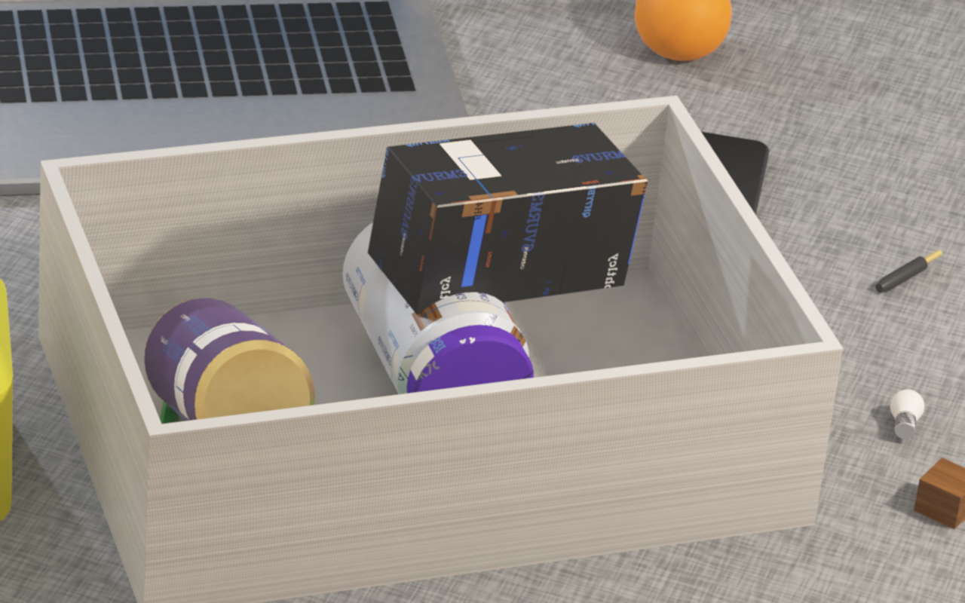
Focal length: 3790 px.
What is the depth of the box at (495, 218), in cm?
211.0
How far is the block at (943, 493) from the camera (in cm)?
218.4
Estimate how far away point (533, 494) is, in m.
2.017
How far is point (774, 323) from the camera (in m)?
2.095
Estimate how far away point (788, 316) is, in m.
2.073
